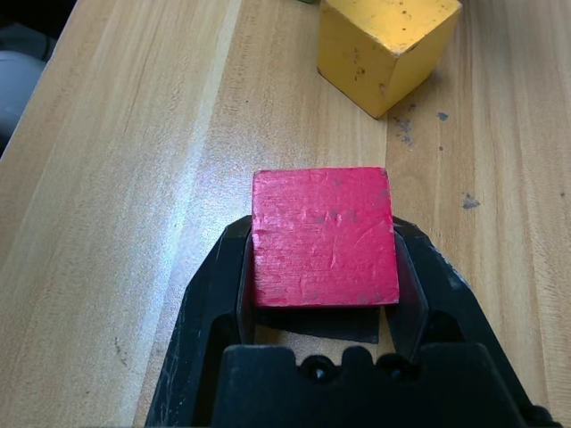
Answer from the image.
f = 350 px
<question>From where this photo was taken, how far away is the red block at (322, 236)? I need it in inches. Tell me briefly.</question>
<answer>The camera is separated from the red block at (322, 236) by 4.2 inches.</answer>
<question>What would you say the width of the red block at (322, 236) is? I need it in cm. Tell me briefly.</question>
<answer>The red block at (322, 236) measures 4.3 centimeters across.</answer>
